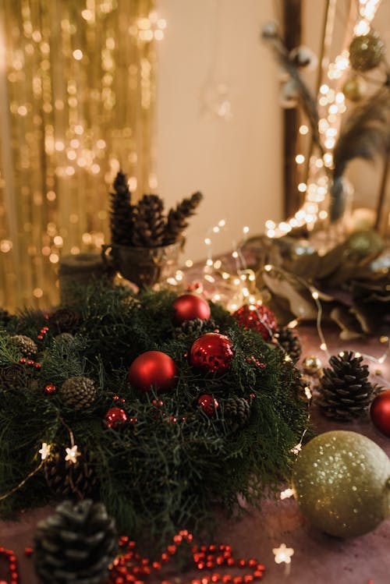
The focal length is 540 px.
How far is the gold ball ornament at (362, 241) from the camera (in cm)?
145.6
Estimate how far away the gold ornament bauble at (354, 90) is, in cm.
149.4
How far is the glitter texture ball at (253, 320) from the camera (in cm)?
86.1
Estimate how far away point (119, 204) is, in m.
0.988
